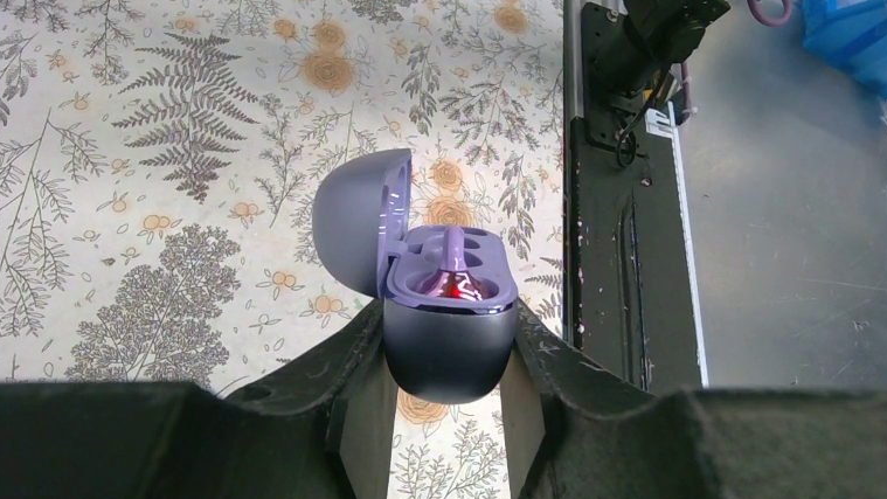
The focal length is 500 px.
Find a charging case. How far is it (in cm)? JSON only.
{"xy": [448, 335], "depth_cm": 9.3}
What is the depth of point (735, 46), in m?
0.662
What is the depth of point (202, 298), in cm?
34.4
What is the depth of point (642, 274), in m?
0.467
